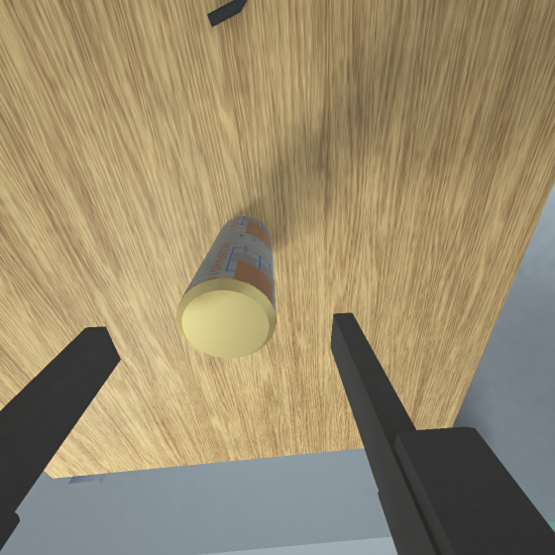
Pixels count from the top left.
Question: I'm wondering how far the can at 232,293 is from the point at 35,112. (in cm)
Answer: I get 22.8 cm.

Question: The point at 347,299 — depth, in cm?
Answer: Somewhere near 28.3 cm.

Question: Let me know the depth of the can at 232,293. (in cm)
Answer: The depth is 11.7 cm.

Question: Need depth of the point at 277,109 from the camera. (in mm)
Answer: I'd estimate 193 mm.

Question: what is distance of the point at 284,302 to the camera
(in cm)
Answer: Close to 28.1 cm.

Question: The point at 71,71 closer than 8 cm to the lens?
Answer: no

